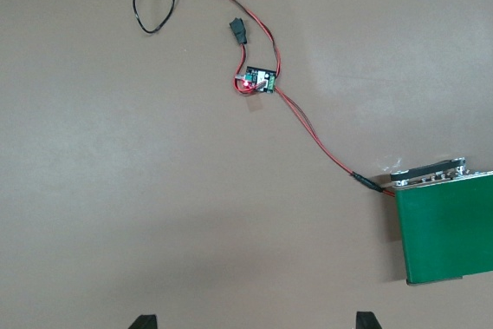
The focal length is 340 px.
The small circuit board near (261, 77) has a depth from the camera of 540 mm.
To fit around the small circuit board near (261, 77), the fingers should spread 34 mm.
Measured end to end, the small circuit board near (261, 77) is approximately 52 mm.
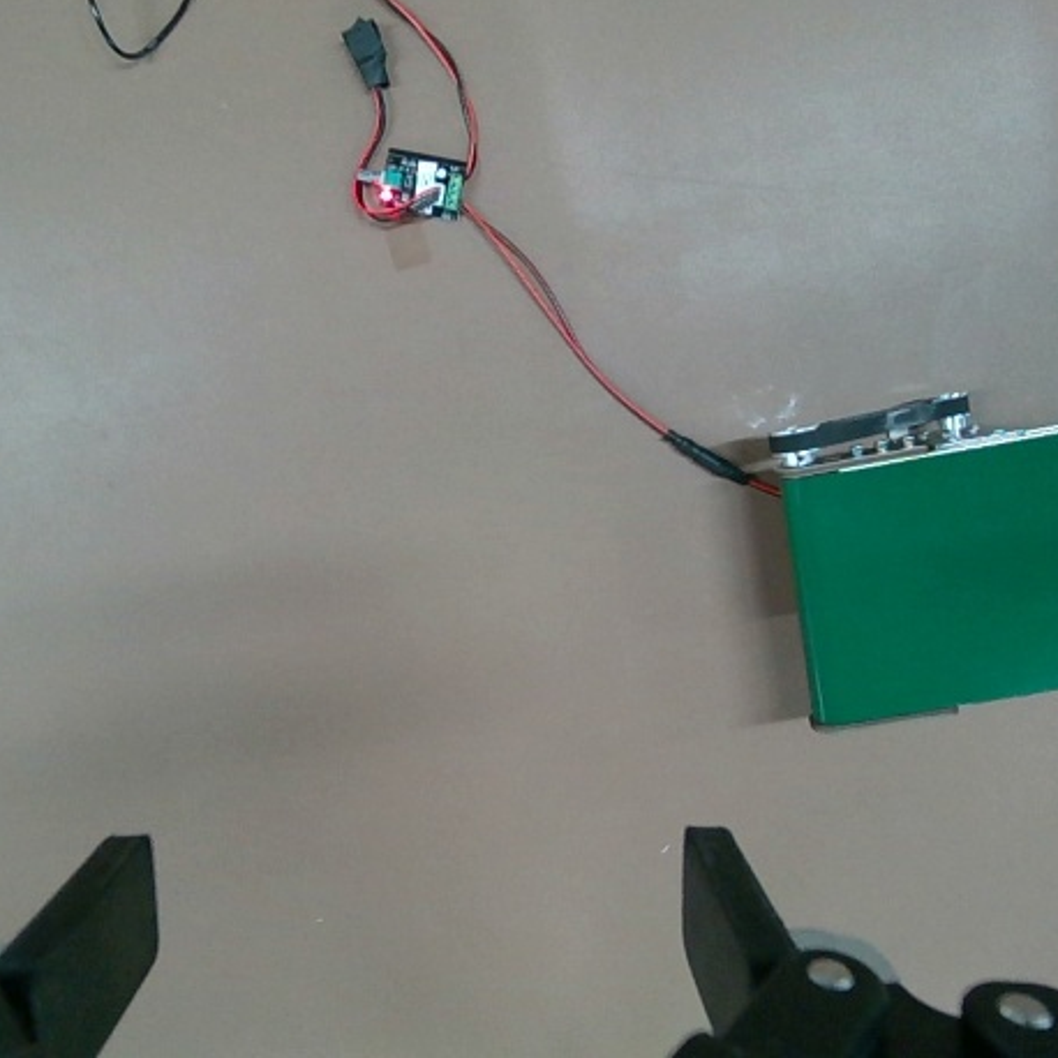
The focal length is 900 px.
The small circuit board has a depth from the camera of 541 mm.
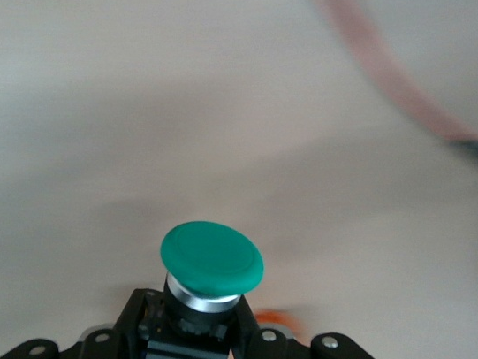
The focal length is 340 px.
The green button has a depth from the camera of 125 mm.
